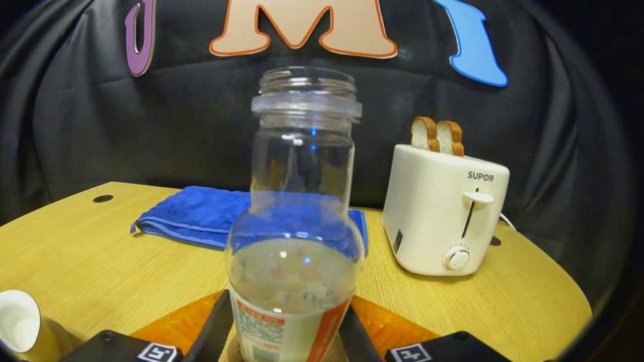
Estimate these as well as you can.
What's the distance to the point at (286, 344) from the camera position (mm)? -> 77 millimeters
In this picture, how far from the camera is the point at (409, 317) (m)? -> 0.180 meters
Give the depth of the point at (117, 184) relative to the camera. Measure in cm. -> 49.2 centimeters
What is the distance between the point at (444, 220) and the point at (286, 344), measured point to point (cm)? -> 21.4 centimeters
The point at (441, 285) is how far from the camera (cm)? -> 23.1 centimeters
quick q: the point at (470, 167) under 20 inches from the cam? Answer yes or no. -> yes
